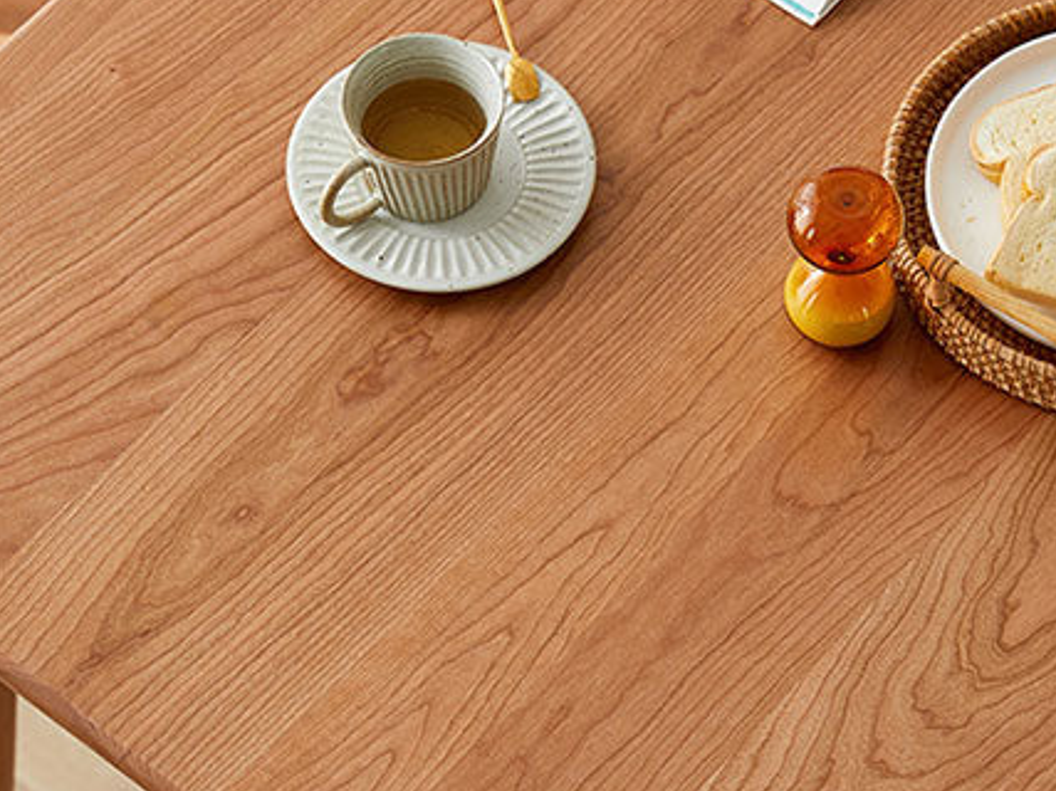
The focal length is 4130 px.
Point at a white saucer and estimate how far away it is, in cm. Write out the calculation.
Position in the image: (478, 233)
Edge pixels: (295, 211), (592, 184)
Span in pixels = √((592 − 295)² + (211 − 184)²) = 298 px
True span ≈ 13.8 cm
Distance from the camera = focal length × true span / span in pixels = 4130 × 13.8 / 298 = 191.3 cm
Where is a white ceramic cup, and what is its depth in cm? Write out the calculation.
Position in the image: (401, 171)
Edge pixels: (359, 223), (451, 38)
Span in pixels = √((451 − 359)² + (223 − 38)²) = 207 px
True span ≈ 9.5 cm
Distance from the camera = focal length × true span / span in pixels = 4130 × 9.5 / 207 = 189.5 cm
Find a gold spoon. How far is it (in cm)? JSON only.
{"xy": [515, 65], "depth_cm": 194.3}
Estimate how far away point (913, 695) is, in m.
1.794
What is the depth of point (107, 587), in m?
1.824
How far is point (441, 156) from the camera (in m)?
1.915
